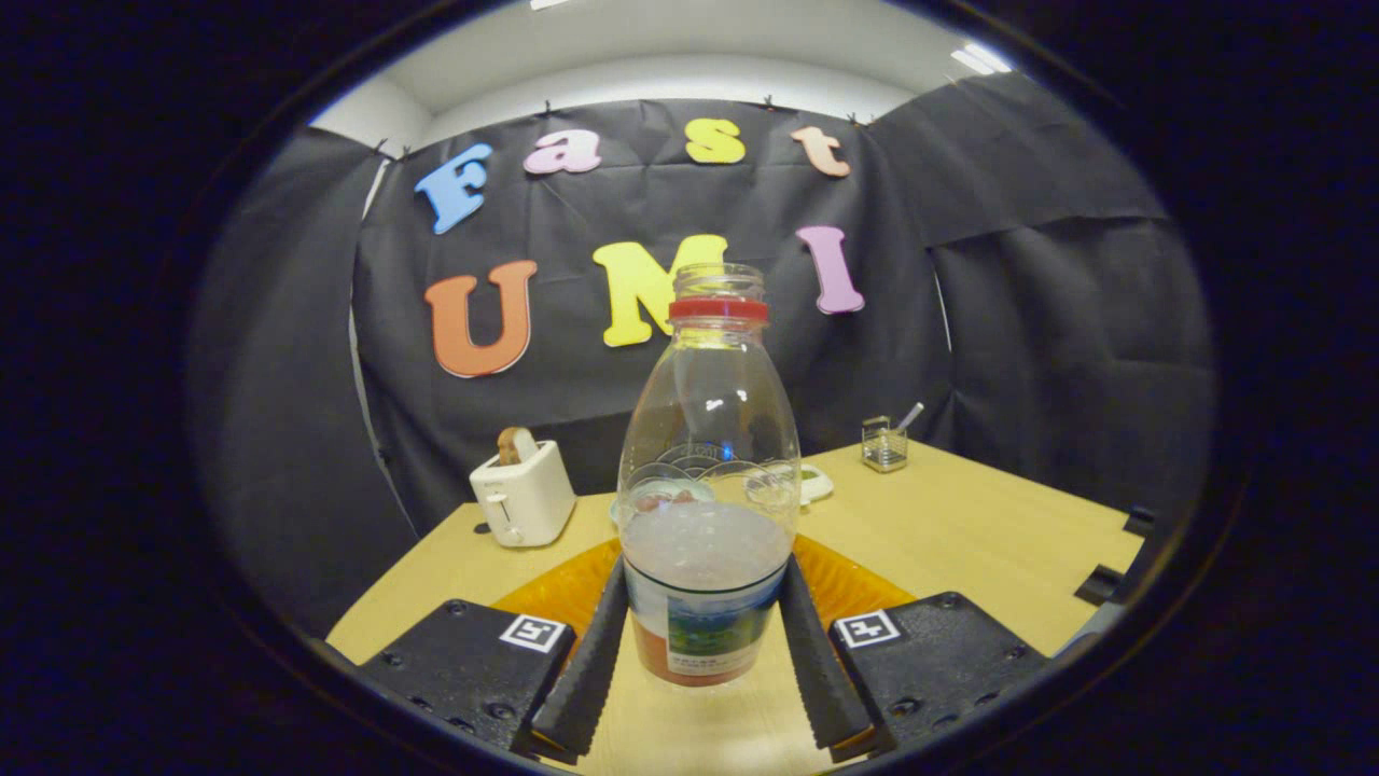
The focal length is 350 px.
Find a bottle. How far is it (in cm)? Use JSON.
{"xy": [706, 508], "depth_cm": 9.4}
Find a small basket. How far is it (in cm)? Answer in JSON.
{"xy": [883, 440], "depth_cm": 65.0}
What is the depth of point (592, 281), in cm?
78.4
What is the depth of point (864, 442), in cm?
70.6
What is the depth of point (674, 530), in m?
0.09
